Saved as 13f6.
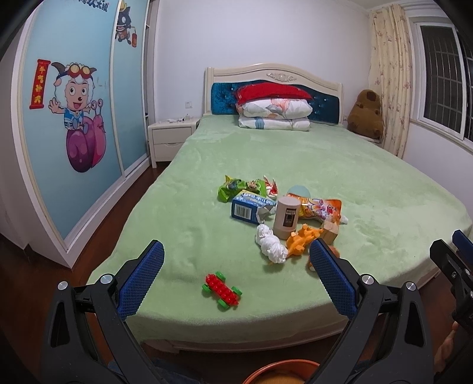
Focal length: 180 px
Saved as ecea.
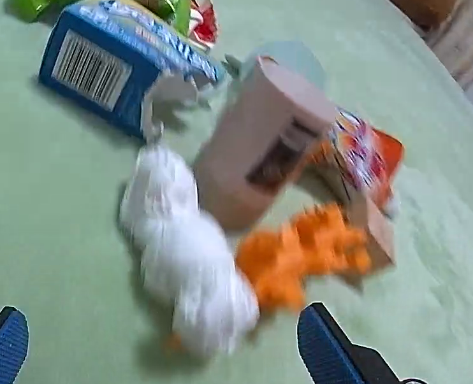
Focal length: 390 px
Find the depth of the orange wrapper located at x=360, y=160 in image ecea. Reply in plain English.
The z-distance from the camera to the orange wrapper located at x=360, y=160 in image ecea is 261 mm.
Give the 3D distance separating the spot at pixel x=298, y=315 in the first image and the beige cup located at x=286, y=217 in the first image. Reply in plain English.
distance from the spot at pixel x=298, y=315 in the first image to the beige cup located at x=286, y=217 in the first image is roughly 182 mm
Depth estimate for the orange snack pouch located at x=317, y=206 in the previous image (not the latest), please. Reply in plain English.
The picture puts the orange snack pouch located at x=317, y=206 in the previous image (not the latest) at a depth of 380 mm.
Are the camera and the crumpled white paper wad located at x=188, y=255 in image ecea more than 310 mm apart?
no
